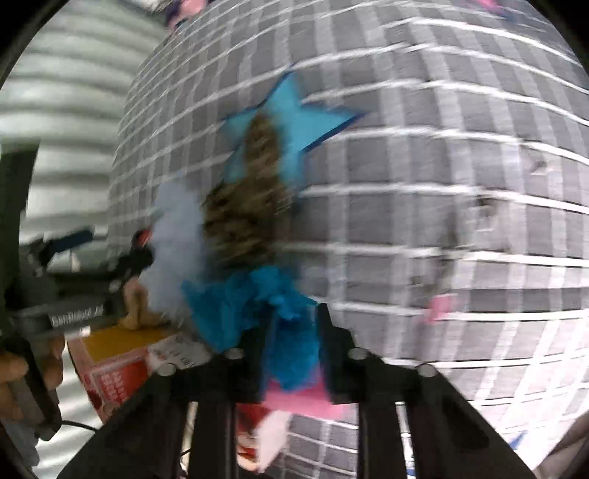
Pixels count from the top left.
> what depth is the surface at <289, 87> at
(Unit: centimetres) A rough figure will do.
Measured from the camera, the surface at <289, 87> is 15 cm away.
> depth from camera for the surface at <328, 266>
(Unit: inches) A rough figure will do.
The distance from the camera to the surface at <328, 266> is 6 in.
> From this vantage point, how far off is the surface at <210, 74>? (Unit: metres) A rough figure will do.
In this image, the depth of the surface at <210, 74> is roughly 0.19 m.
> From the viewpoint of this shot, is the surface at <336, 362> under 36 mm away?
No.
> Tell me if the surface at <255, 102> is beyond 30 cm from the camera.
No.
